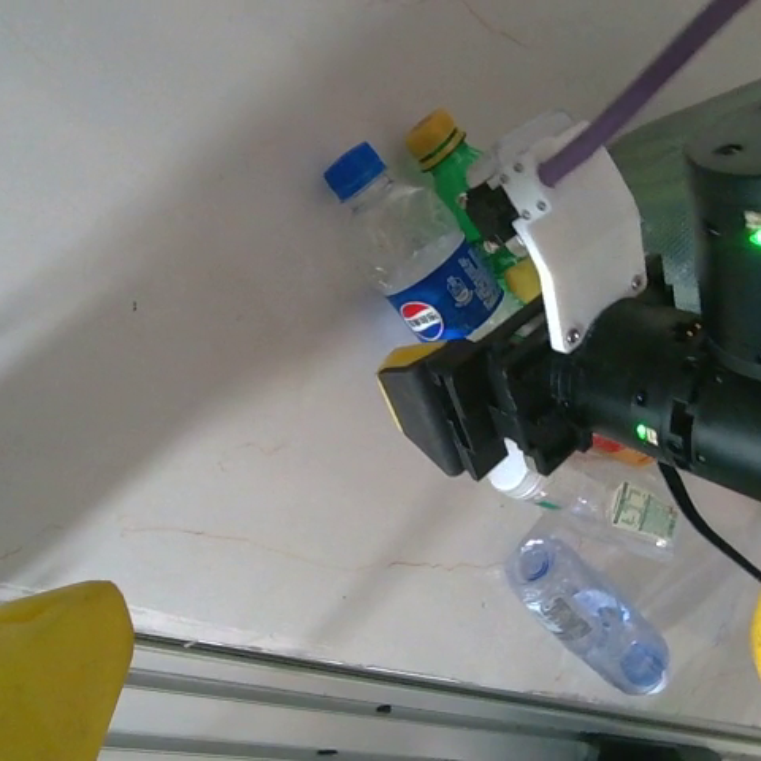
- What translation of the gripper, in its own frame, lands the fingertips on the green bottle near column 439, row 149 in cm? Tell me briefly.
- 0.2 cm to the right, 3.7 cm up and 29.6 cm forward.
- For alignment with the translucent whitish plastic bottle near column 416, row 252, is a left correction of the hand required?
- Yes
- find the forward offset of the translucent whitish plastic bottle near column 416, row 252 from the fingertips along the approach axis
Give it in cm. Tell me briefly.
- 25.9 cm along the approach axis.
